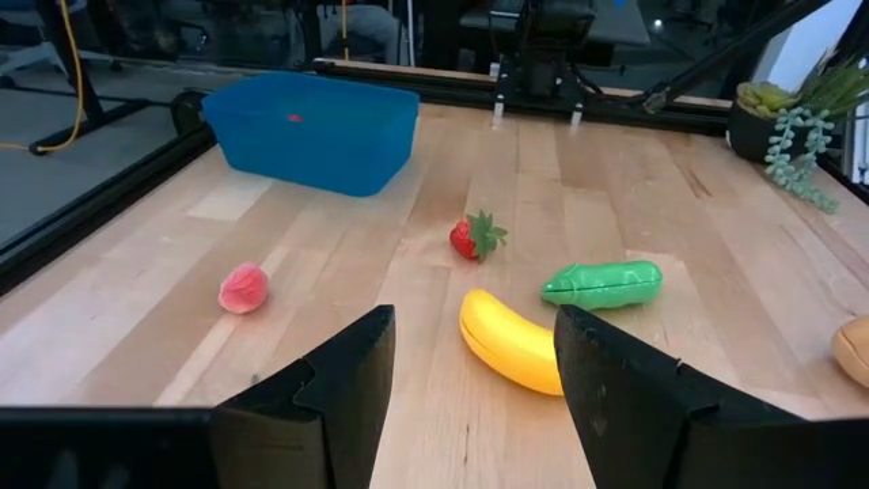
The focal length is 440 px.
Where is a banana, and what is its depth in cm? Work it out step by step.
Pixel: (511, 344)
Edge pixels: (497, 371), (529, 320)
Size in the image = sqrt((529 - 497)^2 + (371 - 320)^2) = 60 px
Actual size: about 3.4 cm
Depth = focal length * actual size / size in the image = 440 * 3.4 / 60 = 24.9 cm
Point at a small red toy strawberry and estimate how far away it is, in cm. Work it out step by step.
Pixel: (475, 237)
Edge pixels: (459, 252), (492, 224)
Size in the image = sqrt((492 - 459)^2 + (252 - 224)^2) = 43 px
Actual size: about 3.3 cm
Depth = focal length * actual size / size in the image = 440 * 3.3 / 43 = 33.8 cm
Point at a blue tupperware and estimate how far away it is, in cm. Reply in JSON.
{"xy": [315, 131], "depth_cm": 38.2}
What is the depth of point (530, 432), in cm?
23.3
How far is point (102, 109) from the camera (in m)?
2.452
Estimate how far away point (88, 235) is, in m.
0.344
